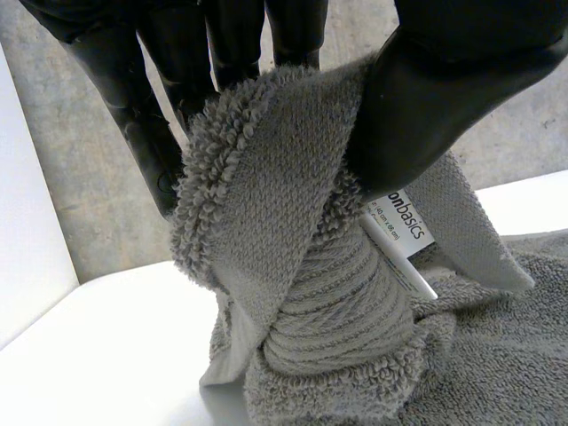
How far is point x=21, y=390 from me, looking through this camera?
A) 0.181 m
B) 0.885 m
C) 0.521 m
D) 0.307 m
D) 0.307 m
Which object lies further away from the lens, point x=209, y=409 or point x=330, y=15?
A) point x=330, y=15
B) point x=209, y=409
A) point x=330, y=15
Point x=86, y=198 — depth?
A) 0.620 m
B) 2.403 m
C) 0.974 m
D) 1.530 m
A) 0.620 m
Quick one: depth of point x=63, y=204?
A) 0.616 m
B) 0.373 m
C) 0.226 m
A) 0.616 m
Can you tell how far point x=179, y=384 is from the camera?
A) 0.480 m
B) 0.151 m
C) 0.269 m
C) 0.269 m
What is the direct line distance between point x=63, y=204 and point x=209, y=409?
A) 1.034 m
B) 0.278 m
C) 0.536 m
C) 0.536 m
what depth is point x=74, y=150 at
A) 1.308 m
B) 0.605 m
B) 0.605 m
